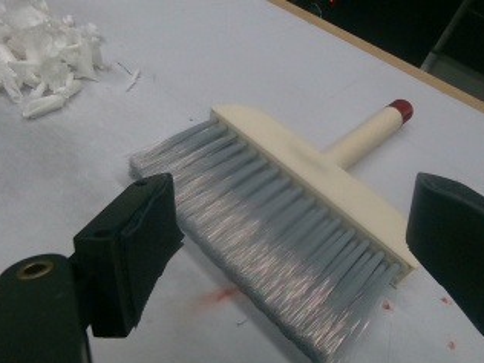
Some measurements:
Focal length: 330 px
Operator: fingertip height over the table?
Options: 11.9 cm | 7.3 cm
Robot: 7.3 cm
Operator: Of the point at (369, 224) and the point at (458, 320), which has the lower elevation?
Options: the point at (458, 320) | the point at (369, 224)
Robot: the point at (458, 320)
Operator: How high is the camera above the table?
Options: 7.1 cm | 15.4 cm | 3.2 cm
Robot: 15.4 cm
